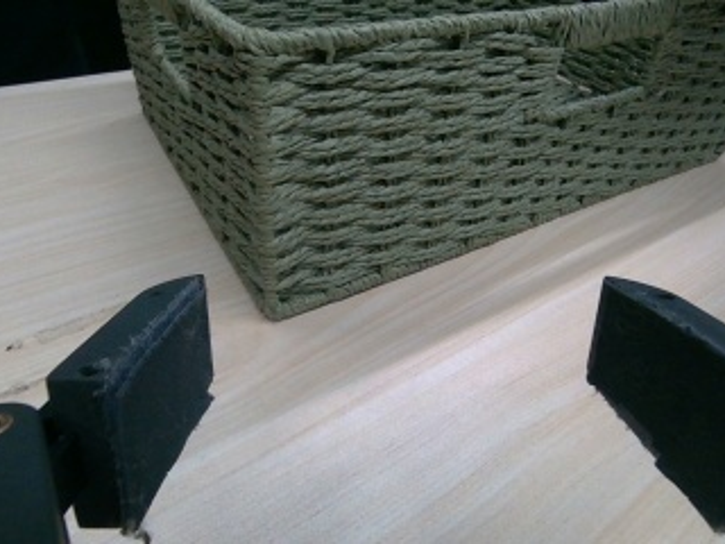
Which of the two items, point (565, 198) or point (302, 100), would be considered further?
point (565, 198)

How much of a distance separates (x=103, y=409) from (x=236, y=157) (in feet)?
0.495

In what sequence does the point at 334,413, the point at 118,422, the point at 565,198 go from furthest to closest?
1. the point at 565,198
2. the point at 334,413
3. the point at 118,422

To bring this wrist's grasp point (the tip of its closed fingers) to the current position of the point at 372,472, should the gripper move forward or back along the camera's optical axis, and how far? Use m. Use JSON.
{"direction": "forward", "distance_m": 0.064}

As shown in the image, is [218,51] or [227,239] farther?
[227,239]

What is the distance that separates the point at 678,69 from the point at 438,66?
184 mm

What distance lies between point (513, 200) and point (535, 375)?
0.101 meters

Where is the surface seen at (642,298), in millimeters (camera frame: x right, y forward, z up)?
(50, 88, -5)

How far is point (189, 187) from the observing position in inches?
11.74

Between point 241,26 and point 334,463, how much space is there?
0.157 meters

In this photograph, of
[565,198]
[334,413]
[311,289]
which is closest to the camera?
[334,413]

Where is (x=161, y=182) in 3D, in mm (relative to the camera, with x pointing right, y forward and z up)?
(-128, 312, 57)

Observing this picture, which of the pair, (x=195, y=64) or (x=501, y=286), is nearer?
(x=195, y=64)

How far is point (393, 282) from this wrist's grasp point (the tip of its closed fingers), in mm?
141

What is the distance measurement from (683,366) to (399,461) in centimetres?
12.3

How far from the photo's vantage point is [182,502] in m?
0.166

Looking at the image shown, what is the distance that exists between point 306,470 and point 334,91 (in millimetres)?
138

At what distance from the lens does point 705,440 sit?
0.074 metres

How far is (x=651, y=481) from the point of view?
0.594 ft

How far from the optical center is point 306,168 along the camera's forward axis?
19.2 cm

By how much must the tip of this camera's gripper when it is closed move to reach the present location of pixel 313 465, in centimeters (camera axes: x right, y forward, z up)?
(-2.6, 6.5, -6.3)

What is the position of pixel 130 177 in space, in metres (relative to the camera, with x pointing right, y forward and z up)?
(-0.150, 0.314, 0.061)

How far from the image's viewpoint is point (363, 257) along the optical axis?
23.4cm

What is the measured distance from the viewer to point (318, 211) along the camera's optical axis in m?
0.205

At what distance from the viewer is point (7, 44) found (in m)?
0.913

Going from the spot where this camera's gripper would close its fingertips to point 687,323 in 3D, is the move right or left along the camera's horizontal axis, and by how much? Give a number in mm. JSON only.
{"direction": "right", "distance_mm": 44}

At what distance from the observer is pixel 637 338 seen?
0.289 ft
